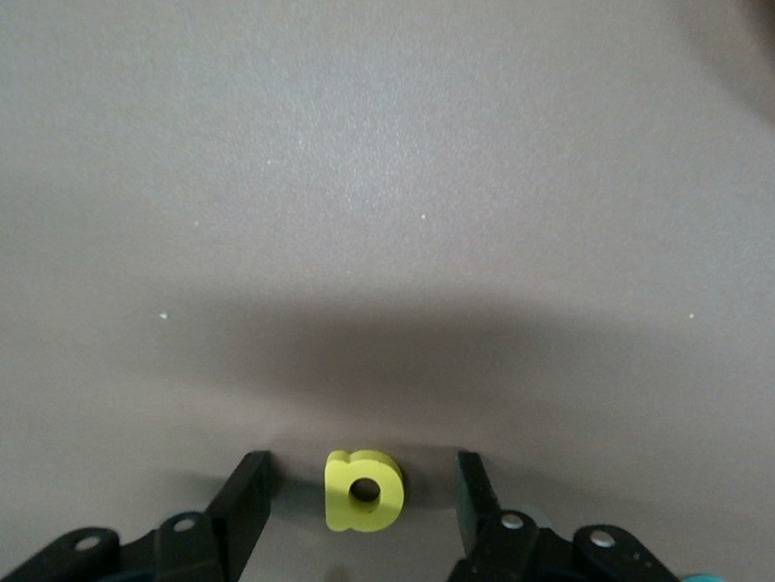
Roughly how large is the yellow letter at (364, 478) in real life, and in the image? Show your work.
Physical span: about 2.6 cm
Endpoints: (364, 450), (364, 531)
Span in the image = 531 - 450 = 81 px
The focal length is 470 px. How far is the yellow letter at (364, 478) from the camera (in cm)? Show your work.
Depth = focal length * physical span / span in the image = 470 * 2.6 / 81 = 15.1 cm
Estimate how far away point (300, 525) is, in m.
0.155
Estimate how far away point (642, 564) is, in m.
0.095
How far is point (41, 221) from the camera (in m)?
0.144
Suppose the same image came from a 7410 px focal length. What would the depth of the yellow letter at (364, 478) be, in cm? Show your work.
Depth = focal length * physical span / span in the image = 7410 * 2.6 / 81 = 237.9 cm
